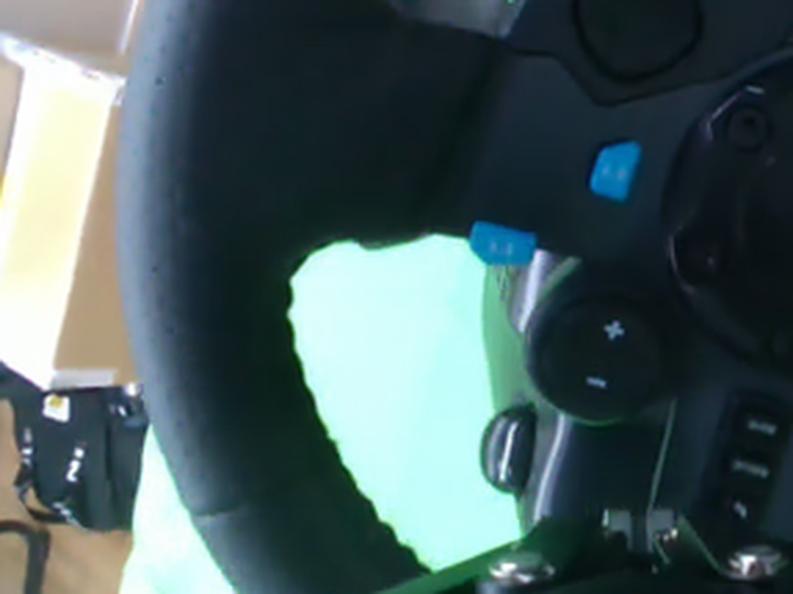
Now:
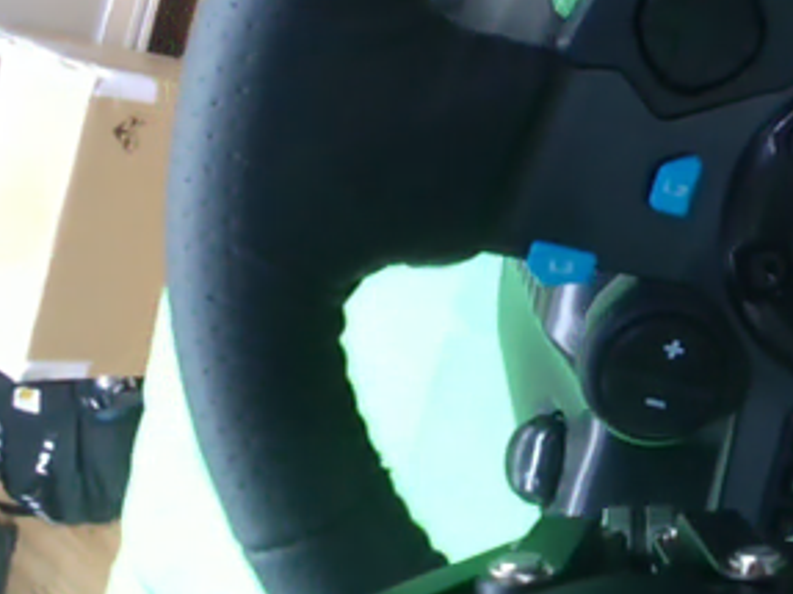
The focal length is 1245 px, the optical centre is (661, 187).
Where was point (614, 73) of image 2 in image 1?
[553, 60]
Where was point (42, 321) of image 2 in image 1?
[68, 330]
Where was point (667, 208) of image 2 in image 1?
[607, 192]
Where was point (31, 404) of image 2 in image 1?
[61, 413]
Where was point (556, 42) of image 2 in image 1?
[498, 30]
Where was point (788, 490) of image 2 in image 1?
[728, 470]
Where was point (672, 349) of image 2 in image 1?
[613, 330]
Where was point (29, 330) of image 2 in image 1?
[55, 338]
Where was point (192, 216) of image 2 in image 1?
[138, 193]
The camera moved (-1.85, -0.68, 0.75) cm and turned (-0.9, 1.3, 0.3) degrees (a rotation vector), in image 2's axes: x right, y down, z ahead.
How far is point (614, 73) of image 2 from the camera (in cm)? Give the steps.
In image 1: (553, 60)
Lens distortion: small
Without the rotation = (553, 60) rotated by (0.9, -1.3, -0.3) degrees = (524, 41)
Disparity in x = 524 - 614 = -90 px
Pixels from centre = 524 - 661 = -137 px
Depth = (focal length * move right - pixels from centre * move ahead) / disparity = (1245 * (-1.85) - (-137) * 0.75) / (-90) = (-2303.25 - (-102.75)) / (-90) = -2200.5 / (-90) = 24.4 cm
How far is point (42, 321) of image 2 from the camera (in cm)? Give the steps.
In image 1: (68, 330)
Lens distortion: small
Without the rotation = (68, 330) rotated by (0.9, -1.3, -0.3) degrees = (35, 315)
Disparity in x = 35 - 42 = -7 px, too small to triangulate
Estimated depth: about 167.5 cm
